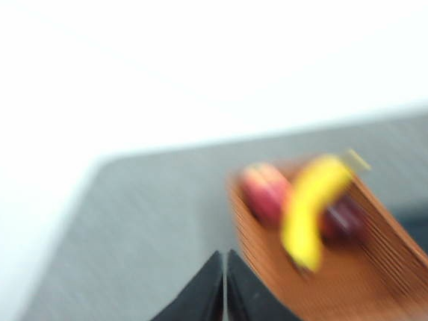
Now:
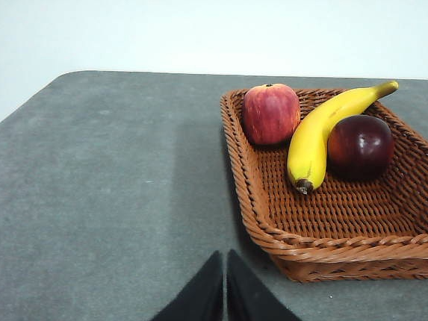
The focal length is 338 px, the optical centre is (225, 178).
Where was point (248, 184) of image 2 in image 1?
hidden
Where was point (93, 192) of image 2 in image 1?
[143, 282]
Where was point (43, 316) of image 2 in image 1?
out of view
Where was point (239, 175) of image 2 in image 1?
hidden
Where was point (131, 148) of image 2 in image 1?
[163, 234]
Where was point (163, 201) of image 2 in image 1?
hidden
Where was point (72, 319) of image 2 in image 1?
out of view
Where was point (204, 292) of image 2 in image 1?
on the gripper
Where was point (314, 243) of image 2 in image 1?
out of view
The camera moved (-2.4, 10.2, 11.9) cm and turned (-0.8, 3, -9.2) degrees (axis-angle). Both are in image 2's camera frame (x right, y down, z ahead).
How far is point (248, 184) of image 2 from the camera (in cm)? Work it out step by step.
Match in image 1: hidden, so can't triangulate
Estimated depth ≈ 26.1 cm
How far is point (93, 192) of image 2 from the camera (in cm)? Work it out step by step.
Match in image 1: (143, 282)
Lens distortion: small
Corrected for the turn = (143, 282) rotated by (0.8, -3, 9.2) degrees = (109, 262)
Disparity in y = 262 − 192 = 70 px
Pixels from centre = 262 − 178 = 84 px
Depth = (focal length × move down − pixels from centre × move ahead) ÷ disparity = (338 × 10.2 − 84 × 11.9) ÷ 70 = (3447.6 − 999.6) ÷ 70 = 2448 ÷ 70 = 35.0 cm
